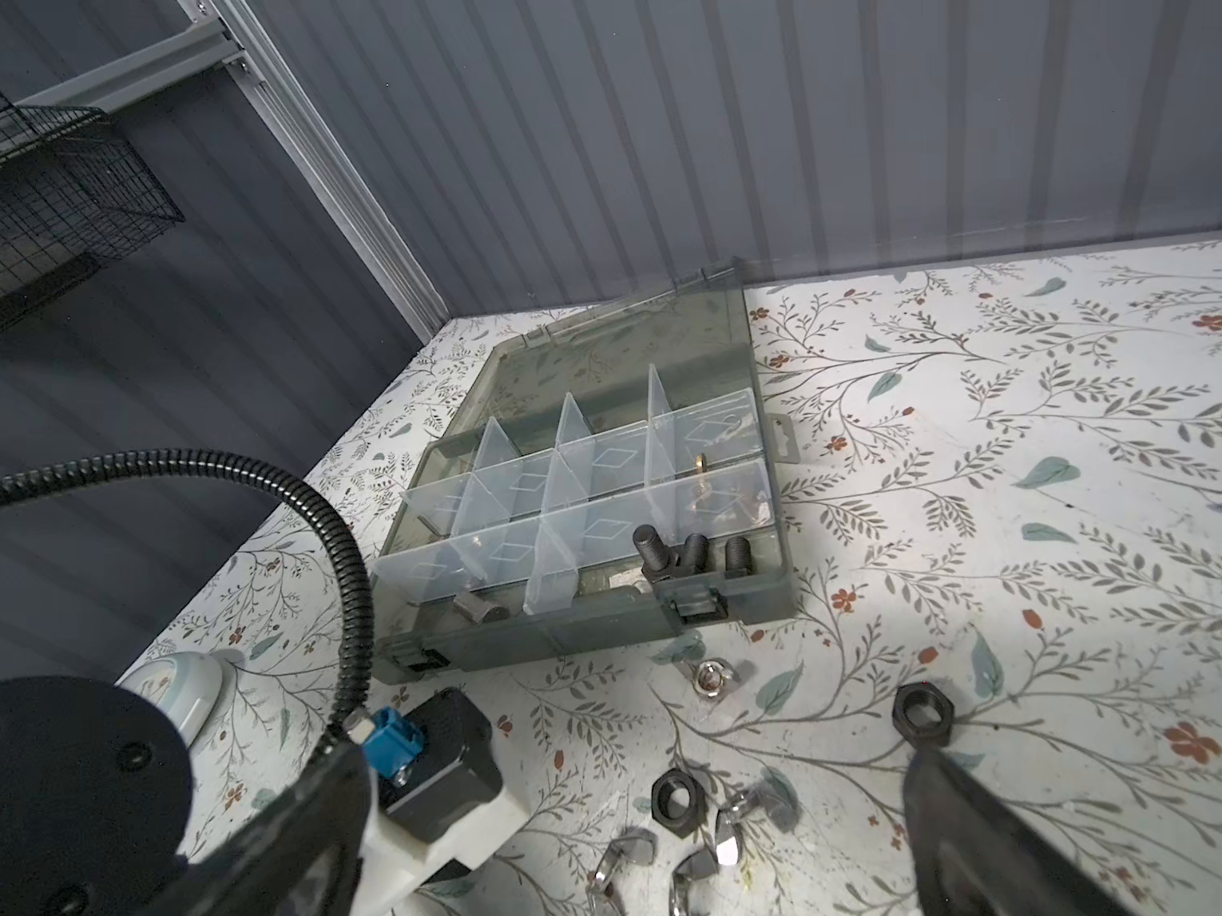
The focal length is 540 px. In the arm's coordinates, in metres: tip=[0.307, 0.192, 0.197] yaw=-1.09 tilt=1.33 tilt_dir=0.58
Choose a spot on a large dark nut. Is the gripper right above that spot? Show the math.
Large dark nut: at (678, 823)
Spot straight below the gripper: below the image
Error right in the image ≈ -0.047 m
Error up in the image ≈ 0.047 m
Image right, in the arm's axes = (cos(yaw), sin(yaw)) = (cos(-1.09), sin(-1.09)) = (0.462, -0.887)
Image up, in the arm's axes = (-sin(yaw), cos(yaw)) = (0.887, 0.462)
Move = error right × image right + error up × image up = -0.047 × (0.462, -0.887) + 0.047 × (0.887, 0.462) = (0.020, 0.063) m
Target = tip + move = (0.307, 0.192) + (0.020, 0.063) = (0.327, 0.255) m
Distance to move = √(0.020² + 0.063²) = 0.066 m
Lined up (within 0.02 m)? 0.066 ≥ 0.02, so no
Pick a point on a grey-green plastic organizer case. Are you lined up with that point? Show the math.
Grey-green plastic organizer case: at (598, 450)
Spot straight below the gripper: below the image
Error right in the image ≈ -0.082 m
Error up in the image ≈ 0.256 m
Image right, in the arm's axes = (cos(yaw), sin(yaw)) = (cos(-1.09), sin(-1.09)) = (0.462, -0.887)
Image up, in the arm's axes = (-sin(yaw), cos(yaw)) = (0.887, 0.462)
Move = error right × image right + error up × image up = -0.082 × (0.462, -0.887) + 0.256 × (0.887, 0.462) = (0.189, 0.191) m
Target = tip + move = (0.307, 0.192) + (0.189, 0.191) = (0.496, 0.383) m
Distance to move = √(0.189² + 0.191²) = 0.269 m
Lined up (within 0.02 m)? 0.269 ≥ 0.02, so no
